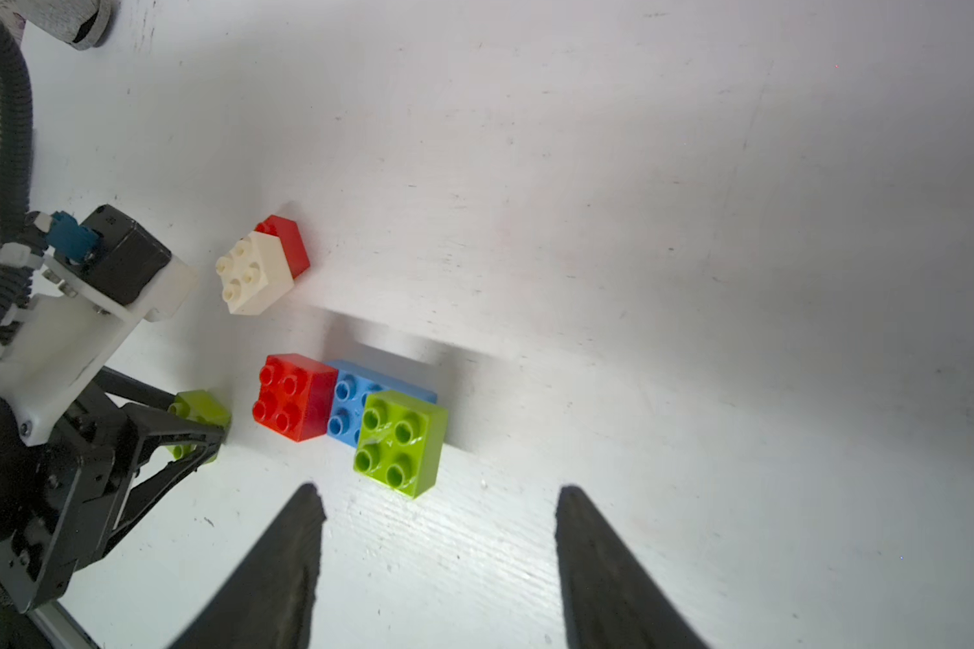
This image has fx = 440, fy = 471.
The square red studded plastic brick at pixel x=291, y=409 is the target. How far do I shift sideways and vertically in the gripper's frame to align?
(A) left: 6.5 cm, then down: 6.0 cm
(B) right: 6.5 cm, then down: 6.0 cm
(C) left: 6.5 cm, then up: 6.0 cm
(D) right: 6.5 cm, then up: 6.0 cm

(A) left: 6.5 cm, then down: 6.0 cm

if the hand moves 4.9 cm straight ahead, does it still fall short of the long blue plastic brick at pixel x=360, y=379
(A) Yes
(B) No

(A) Yes

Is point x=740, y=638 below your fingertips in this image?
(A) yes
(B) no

(A) yes

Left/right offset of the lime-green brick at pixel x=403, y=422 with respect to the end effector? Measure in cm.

left: 1.1 cm

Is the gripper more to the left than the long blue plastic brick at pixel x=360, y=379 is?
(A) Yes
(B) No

(B) No

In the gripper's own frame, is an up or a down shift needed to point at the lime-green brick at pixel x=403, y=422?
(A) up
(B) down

(B) down

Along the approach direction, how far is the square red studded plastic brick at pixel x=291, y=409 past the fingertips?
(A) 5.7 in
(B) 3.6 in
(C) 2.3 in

(B) 3.6 in

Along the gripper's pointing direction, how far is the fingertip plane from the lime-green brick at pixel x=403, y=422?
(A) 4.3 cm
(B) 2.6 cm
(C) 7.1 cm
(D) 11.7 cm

(C) 7.1 cm

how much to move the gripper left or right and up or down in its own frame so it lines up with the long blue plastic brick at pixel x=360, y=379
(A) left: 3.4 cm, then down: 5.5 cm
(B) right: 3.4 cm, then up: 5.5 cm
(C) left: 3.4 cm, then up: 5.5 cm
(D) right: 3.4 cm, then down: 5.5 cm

(A) left: 3.4 cm, then down: 5.5 cm

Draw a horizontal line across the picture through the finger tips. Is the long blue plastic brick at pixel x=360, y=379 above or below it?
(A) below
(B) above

(B) above

